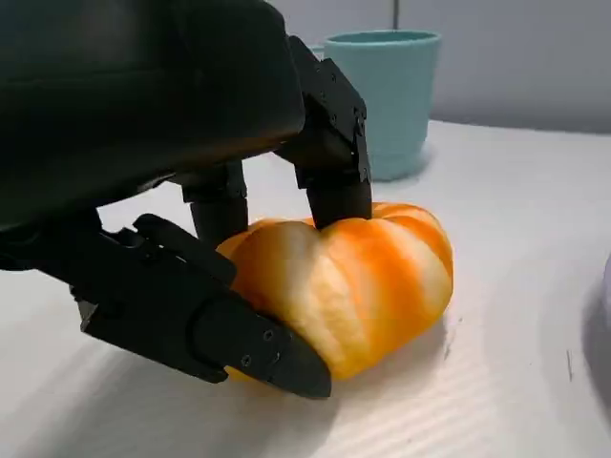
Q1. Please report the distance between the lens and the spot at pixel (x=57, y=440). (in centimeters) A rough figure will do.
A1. about 13 cm

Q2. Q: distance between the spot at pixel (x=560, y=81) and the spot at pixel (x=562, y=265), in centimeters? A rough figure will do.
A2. about 22 cm

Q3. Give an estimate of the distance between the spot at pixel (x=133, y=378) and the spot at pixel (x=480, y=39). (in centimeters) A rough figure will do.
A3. about 36 cm

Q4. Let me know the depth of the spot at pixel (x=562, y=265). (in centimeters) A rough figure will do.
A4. about 18 cm

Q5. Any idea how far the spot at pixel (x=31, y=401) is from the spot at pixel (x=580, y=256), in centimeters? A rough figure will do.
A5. about 25 cm

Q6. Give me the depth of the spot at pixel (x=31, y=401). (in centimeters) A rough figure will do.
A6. about 14 cm

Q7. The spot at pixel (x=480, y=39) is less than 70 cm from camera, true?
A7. yes

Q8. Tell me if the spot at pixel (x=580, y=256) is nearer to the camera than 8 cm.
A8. no

